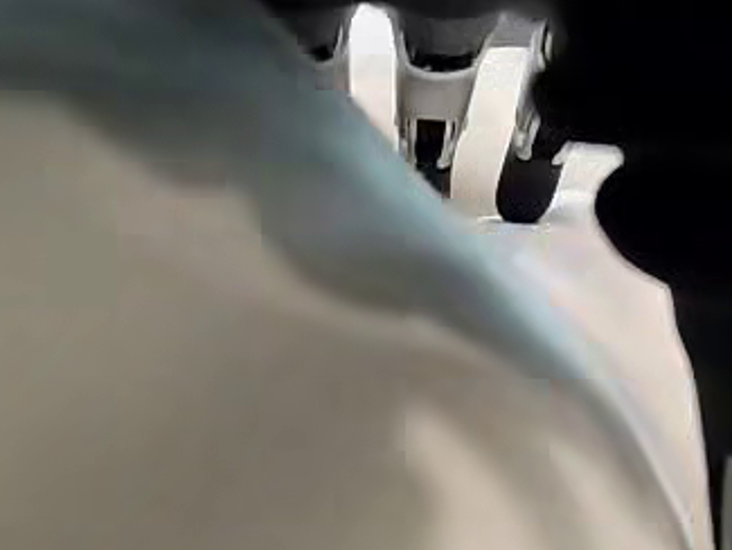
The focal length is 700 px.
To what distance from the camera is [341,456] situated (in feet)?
0.288

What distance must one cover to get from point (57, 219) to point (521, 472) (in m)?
0.068

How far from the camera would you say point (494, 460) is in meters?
0.093

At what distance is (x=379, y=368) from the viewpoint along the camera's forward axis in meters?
0.096

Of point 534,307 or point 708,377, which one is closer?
point 708,377

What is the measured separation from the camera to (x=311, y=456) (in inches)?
3.41

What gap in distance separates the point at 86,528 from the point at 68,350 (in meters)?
0.021

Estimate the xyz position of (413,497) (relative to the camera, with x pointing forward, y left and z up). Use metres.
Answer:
(0.087, -0.006, -0.028)

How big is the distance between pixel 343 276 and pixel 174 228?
0.076 ft

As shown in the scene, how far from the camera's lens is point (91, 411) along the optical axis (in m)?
0.080

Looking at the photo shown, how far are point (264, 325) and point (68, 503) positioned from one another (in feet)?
0.105

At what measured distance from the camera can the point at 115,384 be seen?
0.273 ft

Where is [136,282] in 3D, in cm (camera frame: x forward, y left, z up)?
(9.2, 2.8, -0.1)

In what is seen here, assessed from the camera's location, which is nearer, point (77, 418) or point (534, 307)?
point (77, 418)

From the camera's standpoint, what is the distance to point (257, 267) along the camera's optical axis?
0.099 meters

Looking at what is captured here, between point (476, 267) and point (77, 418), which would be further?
point (476, 267)

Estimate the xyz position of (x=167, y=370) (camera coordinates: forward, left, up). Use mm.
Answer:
(86, 24, -12)

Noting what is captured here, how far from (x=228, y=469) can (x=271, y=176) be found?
0.144ft

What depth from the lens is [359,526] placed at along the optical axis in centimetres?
8.3

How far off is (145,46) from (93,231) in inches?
1.12

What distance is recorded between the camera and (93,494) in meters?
0.075
